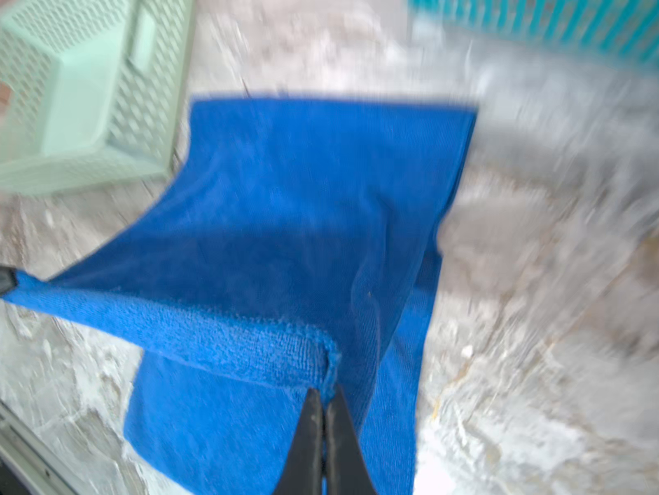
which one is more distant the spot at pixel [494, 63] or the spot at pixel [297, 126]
spot at pixel [297, 126]
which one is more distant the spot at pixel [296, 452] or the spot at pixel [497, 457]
spot at pixel [497, 457]
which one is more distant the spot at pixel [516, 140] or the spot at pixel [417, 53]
spot at pixel [417, 53]
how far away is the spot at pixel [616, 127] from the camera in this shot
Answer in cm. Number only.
18.0
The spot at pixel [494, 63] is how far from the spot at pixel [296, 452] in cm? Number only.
26.6
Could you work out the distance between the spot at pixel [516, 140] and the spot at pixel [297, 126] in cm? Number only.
18.0
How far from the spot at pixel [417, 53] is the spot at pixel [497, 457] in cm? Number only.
28.6
